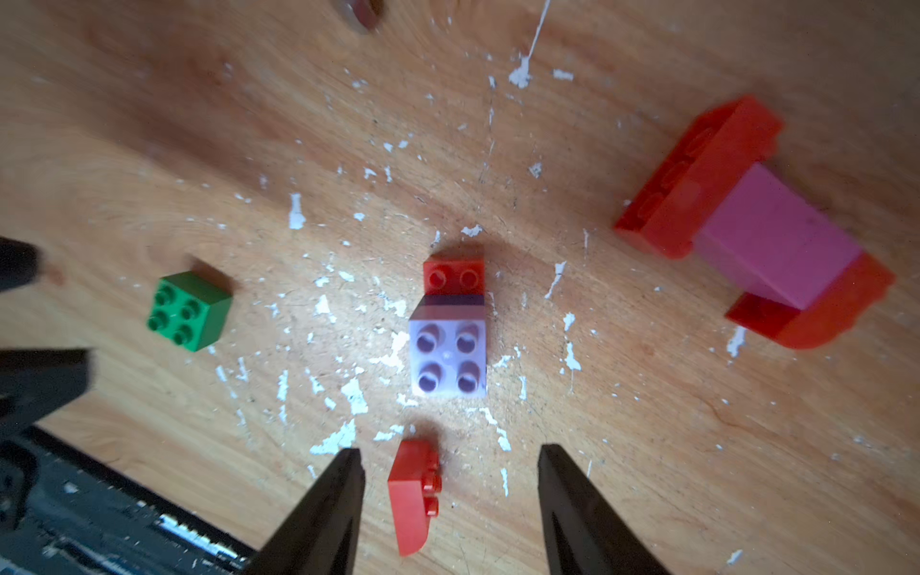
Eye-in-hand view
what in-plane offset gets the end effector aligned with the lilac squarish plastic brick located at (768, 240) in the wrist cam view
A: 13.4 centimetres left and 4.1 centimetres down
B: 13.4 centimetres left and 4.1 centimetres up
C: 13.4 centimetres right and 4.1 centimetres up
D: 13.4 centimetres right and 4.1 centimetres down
C
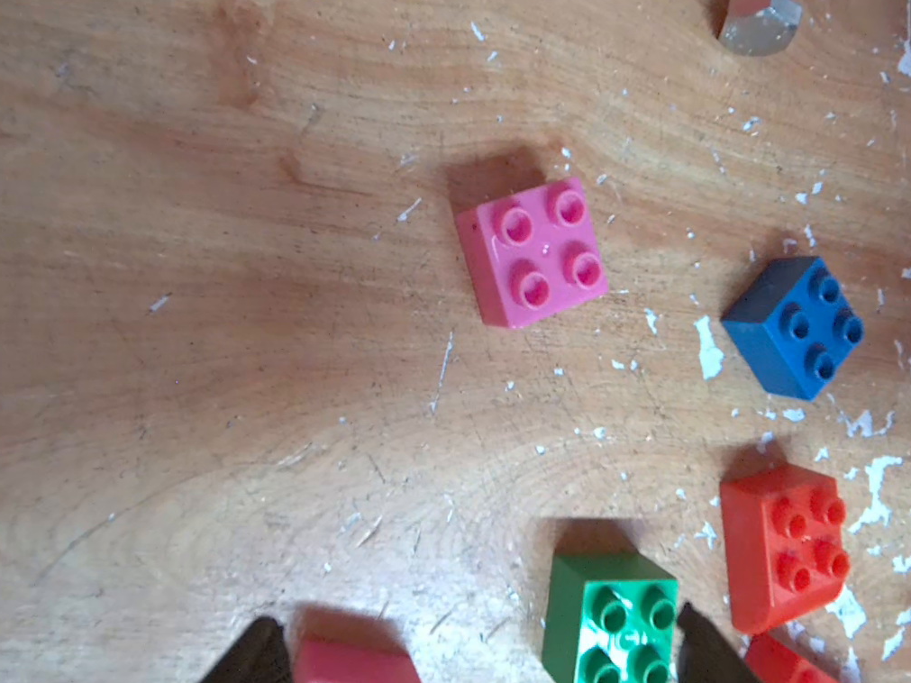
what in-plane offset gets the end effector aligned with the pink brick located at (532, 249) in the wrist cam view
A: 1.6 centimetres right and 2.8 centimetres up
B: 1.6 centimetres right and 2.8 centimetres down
A
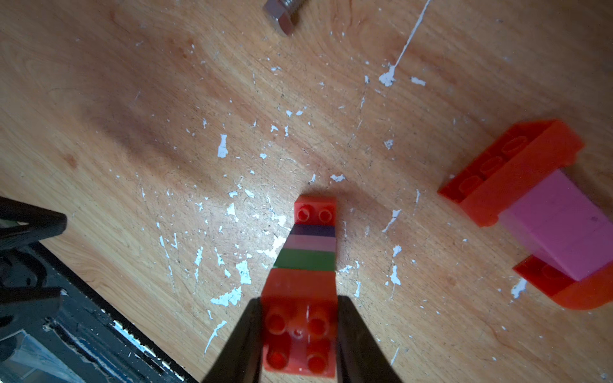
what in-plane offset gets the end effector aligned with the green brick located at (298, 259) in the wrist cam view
0.1 centimetres left and 0.6 centimetres up
